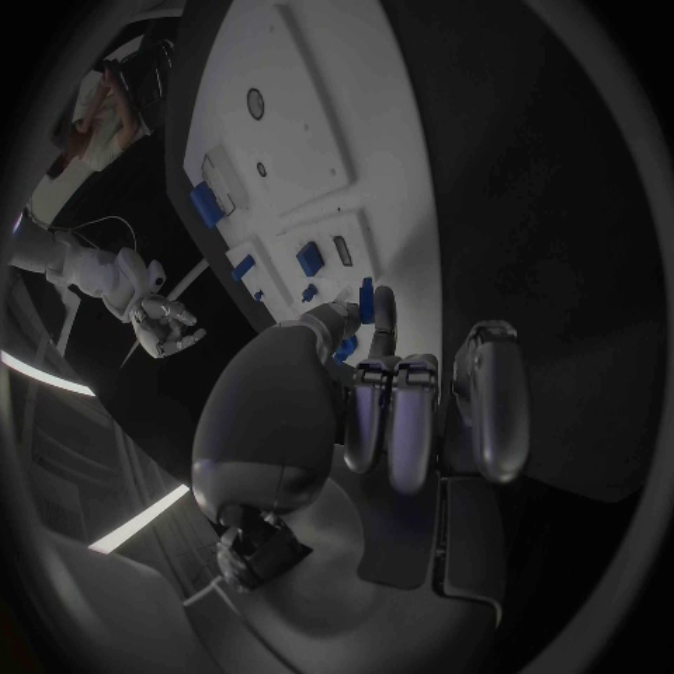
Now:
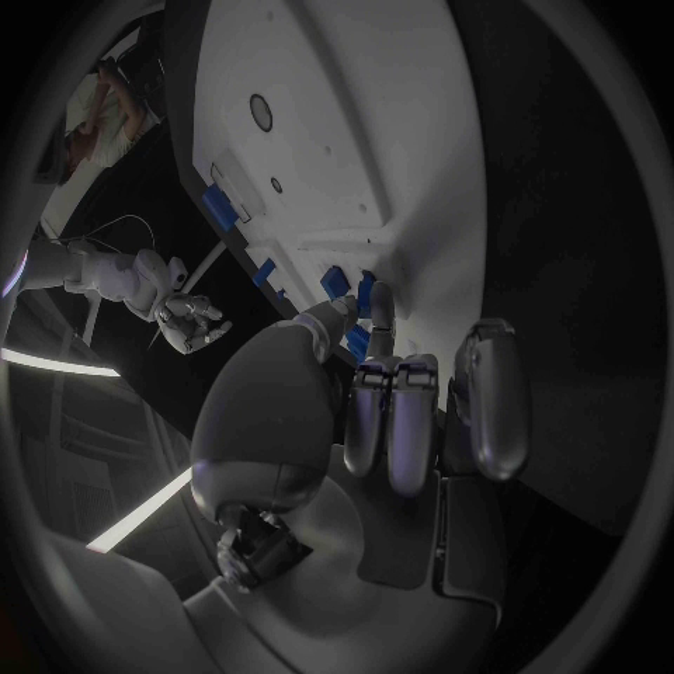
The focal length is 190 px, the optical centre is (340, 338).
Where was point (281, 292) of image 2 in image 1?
[258, 295]
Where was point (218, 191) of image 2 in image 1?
[205, 189]
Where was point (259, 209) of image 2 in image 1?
[243, 202]
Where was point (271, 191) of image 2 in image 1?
[256, 178]
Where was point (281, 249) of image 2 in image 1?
[260, 243]
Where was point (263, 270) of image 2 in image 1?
[239, 268]
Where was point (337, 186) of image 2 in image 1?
[313, 157]
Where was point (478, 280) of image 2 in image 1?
[432, 220]
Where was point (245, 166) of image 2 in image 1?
[234, 159]
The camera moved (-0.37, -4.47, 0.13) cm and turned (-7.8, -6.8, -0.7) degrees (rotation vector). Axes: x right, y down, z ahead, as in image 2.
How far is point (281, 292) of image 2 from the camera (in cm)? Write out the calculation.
In image 1: (258, 295)
Lens distortion: too large to triangulate
Depth by eye ≈ 31.5 cm
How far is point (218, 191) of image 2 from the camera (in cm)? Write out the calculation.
In image 1: (205, 189)
Lens distortion: too large to triangulate
Depth by eye ≈ 19.9 cm
